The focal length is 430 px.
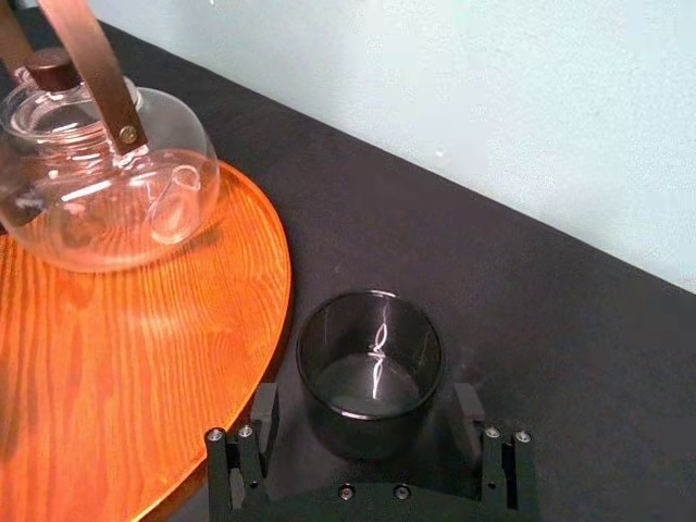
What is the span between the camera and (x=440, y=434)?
8.70 inches

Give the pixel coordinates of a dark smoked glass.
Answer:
(370,370)

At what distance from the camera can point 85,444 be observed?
216 mm

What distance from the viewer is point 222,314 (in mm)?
269

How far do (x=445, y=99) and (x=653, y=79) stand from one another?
0.438 feet

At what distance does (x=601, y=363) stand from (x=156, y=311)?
27.3 centimetres

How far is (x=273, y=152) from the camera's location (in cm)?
39.5

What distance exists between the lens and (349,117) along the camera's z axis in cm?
40.3

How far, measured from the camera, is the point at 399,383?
9.41 inches

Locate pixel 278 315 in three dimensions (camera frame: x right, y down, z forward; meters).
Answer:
(-0.044, 0.030, 0.264)

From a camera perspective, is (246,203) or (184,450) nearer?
(184,450)

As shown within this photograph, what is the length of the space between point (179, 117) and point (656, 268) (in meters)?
0.343

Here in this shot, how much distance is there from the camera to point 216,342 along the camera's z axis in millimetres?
256

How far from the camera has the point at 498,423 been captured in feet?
0.737

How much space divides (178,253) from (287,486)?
178 mm

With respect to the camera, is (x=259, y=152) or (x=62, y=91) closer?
(x=62, y=91)

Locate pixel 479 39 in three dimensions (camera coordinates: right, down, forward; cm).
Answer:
(8.5, -15.0, 28.0)

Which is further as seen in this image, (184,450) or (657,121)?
(657,121)

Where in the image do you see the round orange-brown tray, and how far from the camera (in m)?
(132,392), 0.235 m
